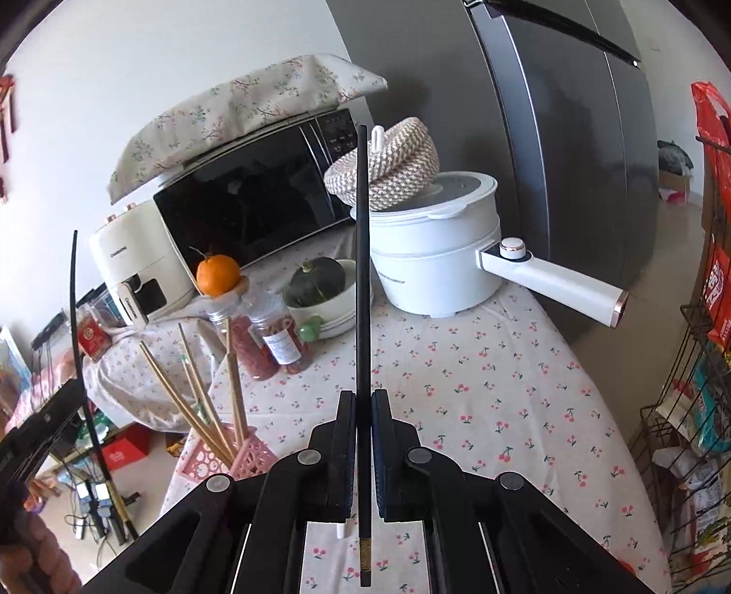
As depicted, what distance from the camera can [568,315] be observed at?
583mm

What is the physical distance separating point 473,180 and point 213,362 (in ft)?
2.179

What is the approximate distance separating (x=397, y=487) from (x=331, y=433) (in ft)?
0.105

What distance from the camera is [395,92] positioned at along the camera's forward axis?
2.060 feet

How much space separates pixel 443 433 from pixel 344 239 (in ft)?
1.679

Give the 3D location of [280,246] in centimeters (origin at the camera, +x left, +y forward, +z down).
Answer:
(18.2, 61.7, -11.1)

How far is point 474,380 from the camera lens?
0.339 metres

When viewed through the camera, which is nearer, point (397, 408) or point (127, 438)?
point (397, 408)

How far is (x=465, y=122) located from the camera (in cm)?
49.4

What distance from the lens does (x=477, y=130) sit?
0.479m

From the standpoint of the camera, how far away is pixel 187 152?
0.436 metres

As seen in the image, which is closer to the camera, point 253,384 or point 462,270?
point 462,270

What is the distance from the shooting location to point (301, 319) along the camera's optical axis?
459 millimetres

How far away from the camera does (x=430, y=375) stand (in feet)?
1.211

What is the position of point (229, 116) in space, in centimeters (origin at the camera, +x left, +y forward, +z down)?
(25.5, 44.5, -35.0)

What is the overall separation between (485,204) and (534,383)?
240mm

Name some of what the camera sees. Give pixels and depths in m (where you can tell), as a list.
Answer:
- cherry-print tablecloth (484, 370): 0.346 m
- pink lattice holder (250, 454): 0.238 m
- wire rack (700, 394)
- green squash (322, 288): 0.480 m
- white electric pot (440, 255): 0.385 m

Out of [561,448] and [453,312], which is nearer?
[561,448]
